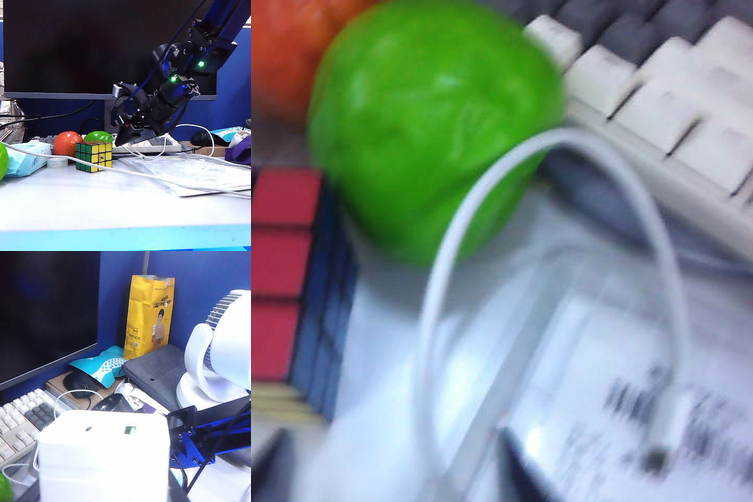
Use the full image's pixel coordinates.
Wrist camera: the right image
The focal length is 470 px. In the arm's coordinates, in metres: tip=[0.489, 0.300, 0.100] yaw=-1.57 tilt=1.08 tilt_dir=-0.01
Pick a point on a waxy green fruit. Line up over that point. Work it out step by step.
Waxy green fruit: at (434, 125)
Where the gripper would land: (407, 467)
Offset right in the picture: about 0.005 m
Offset up in the picture: about 0.070 m
Picture right, in the arm's axes = (cos(yaw), sin(yaw)) = (cos(-1.57), sin(-1.57)) = (0.001, -1.000)
Picture up, in the arm's axes = (-sin(yaw), cos(yaw)) = (1.000, 0.001)
Move = offset right * picture right + offset up * picture up = 0.005 * (0.001, -1.000) + 0.070 * (1.000, 0.001) = (0.070, -0.005) m
Target = tip + move = (0.489, 0.300) + (0.070, -0.005) = (0.559, 0.295) m
Distance to move = sqrt(0.070^2 + (-0.005)^2) = 0.070 m
Lined up already (within 0.02 m)? 0.070 >= 0.02, so no
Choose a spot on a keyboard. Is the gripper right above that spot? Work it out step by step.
Keyboard: at (664, 116)
Where the gripper would land: (407, 467)
Offset right in the picture: about 0.083 m
Offset up in the picture: about 0.107 m
Picture right, in the arm's axes = (cos(yaw), sin(yaw)) = (cos(-1.57), sin(-1.57)) = (0.001, -1.000)
Picture up, in the arm's axes = (-sin(yaw), cos(yaw)) = (1.000, 0.001)
Move = offset right * picture right + offset up * picture up = 0.083 * (0.001, -1.000) + 0.107 * (1.000, 0.001) = (0.107, -0.083) m
Target = tip + move = (0.489, 0.300) + (0.107, -0.083) = (0.596, 0.217) m
Distance to move = sqrt(0.107^2 + (-0.083)^2) = 0.135 m
Lined up (within 0.02 m)? 0.135 >= 0.02, so no
